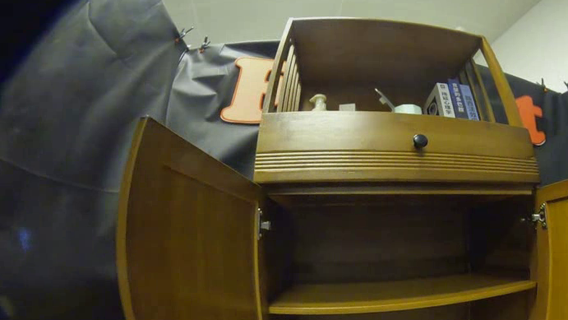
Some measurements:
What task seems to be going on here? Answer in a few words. Opening or inspecting a cabinet
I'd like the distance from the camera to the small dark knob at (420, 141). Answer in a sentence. That's 38.5cm.
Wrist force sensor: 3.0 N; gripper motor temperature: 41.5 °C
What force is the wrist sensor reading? The wrist force sensor reads 3.0 N.
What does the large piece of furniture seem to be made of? It seems to be made of brown wood.
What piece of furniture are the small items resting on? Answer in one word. Cabinet
